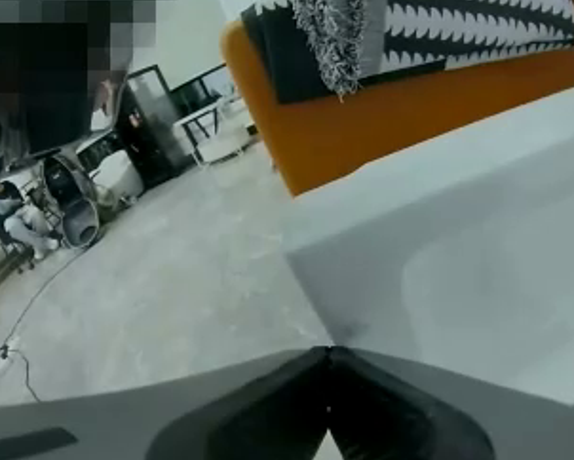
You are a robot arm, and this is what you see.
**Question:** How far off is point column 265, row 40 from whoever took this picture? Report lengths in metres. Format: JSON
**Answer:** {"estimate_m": 0.361}

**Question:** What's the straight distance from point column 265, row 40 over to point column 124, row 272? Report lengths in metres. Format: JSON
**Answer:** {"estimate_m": 1.206}

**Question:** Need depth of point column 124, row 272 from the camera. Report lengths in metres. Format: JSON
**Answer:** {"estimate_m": 1.237}

